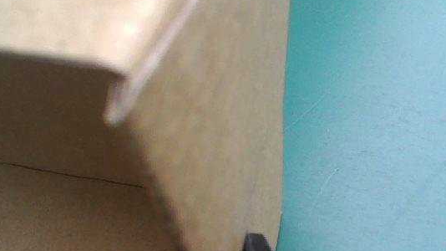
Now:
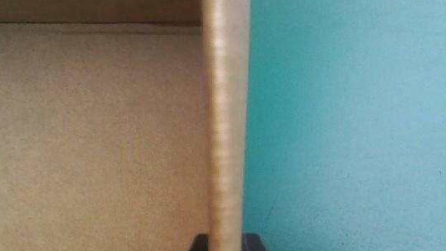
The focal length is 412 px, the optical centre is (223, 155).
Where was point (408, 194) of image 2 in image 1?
[403, 57]
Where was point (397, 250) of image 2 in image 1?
[373, 125]
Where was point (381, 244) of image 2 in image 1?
[350, 116]
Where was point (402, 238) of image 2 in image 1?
[384, 111]
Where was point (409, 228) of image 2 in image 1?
[396, 99]
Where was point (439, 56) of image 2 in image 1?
out of view
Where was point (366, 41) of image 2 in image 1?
out of view
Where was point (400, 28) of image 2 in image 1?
out of view
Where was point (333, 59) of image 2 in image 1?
out of view
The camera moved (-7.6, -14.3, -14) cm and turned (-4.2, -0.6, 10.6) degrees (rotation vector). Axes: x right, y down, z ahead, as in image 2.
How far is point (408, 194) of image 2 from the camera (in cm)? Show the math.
Same point in image 1: (403, 57)
Lens distortion: small
Without the rotation = (403, 57) rotated by (4.2, 0.6, -10.6) degrees = (388, -9)
Disparity in y = -9 - 194 = -203 px
Pixels from centre = -9 - 155 = -164 px
Depth = (focal length · move down - pixels from centre · move ahead) / disparity = (412 · (-14.3) - (-164) · (-14)) / (-203) = (-5891.6 - 2296) / (-203) = -8187.6 / (-203) = 40.3 cm
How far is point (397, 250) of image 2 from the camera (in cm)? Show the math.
Same point in image 1: (373, 125)
Lens distortion: small
Without the rotation = (373, 125) rotated by (4.2, 0.6, -10.6) degrees = (368, 66)
Disparity in y = 66 - 250 = -184 px
Pixels from centre = 66 - 155 = -89 px
Depth = (focal length · move down - pixels from centre · move ahead) / disparity = (412 · (-14.3) - (-89) · (-14)) / (-184) = (-5891.6 - 1246) / (-184) = -7137.6 / (-184) = 38.8 cm
